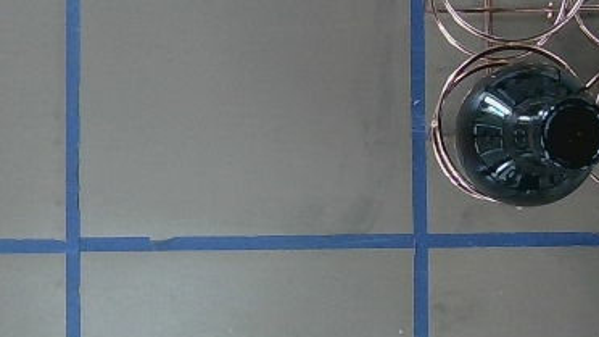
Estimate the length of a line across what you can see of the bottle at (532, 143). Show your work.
True span ≈ 6.9 cm
Edges: (483, 79), (570, 191)
Span in pixels = √((570 − 483)² + (191 − 79)²) = 142 px
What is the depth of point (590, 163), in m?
0.267
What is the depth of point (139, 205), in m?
0.524
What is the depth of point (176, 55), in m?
0.524
